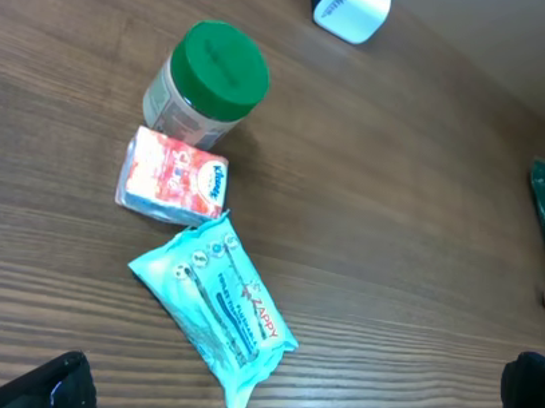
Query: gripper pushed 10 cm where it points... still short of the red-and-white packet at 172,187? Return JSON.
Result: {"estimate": true}
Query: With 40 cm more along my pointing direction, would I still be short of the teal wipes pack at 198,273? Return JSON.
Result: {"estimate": false}
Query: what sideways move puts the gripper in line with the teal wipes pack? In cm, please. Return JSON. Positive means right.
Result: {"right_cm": -7.1}
